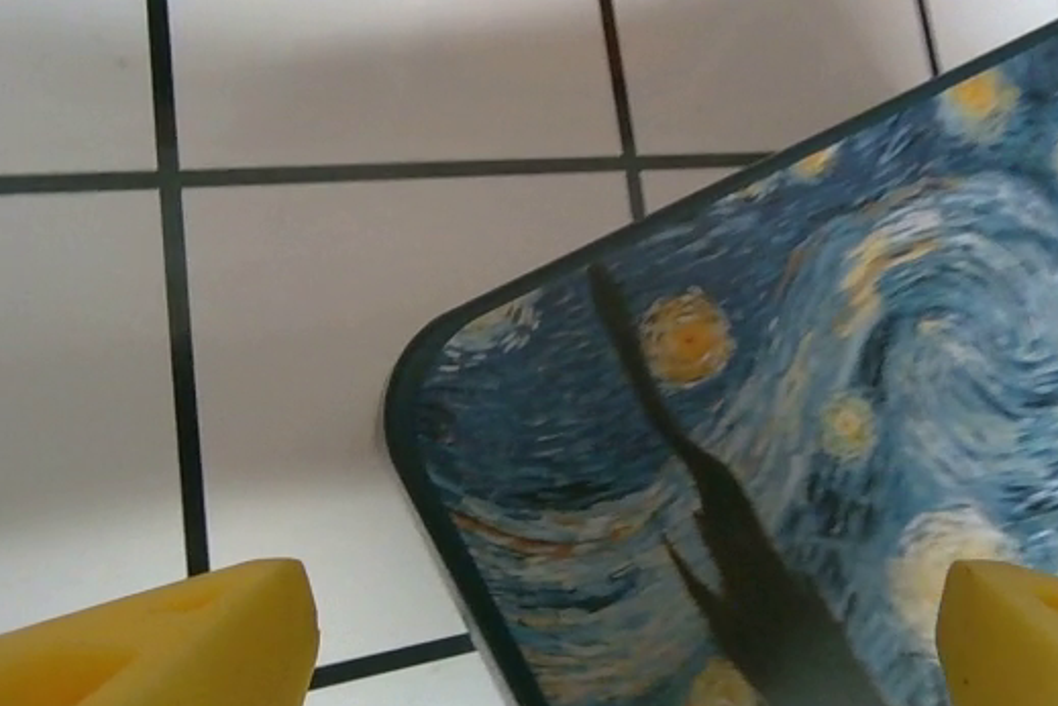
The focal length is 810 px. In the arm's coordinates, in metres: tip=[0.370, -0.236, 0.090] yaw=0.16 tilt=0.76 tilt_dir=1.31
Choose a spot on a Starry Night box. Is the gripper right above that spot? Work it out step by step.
Starry Night box: at (704, 454)
Spot straight below the gripper: (610, 592)
Offset right in the image ~ 0.013 m
Offset up in the image ~ 0.017 m
Image right, in the arm's axes = (cos(yaw), sin(yaw)) = (cos(0.16), sin(0.16)) = (0.987, 0.159)
Image up, in the arm's axes = (-sin(yaw), cos(yaw)) = (-0.159, 0.987)
Move = offset right * image right + offset up * image up = 0.013 * (0.987, 0.159) + 0.017 * (-0.159, 0.987) = (0.010, 0.019) m
New position = tip + move = (0.370, -0.236) + (0.010, 0.019) = (0.380, -0.217) m
Length of the move = sqrt(0.010**2 + 0.019**2) = 0.021 m
Lined up (within 0.02 m)? 0.021 >= 0.02, so no
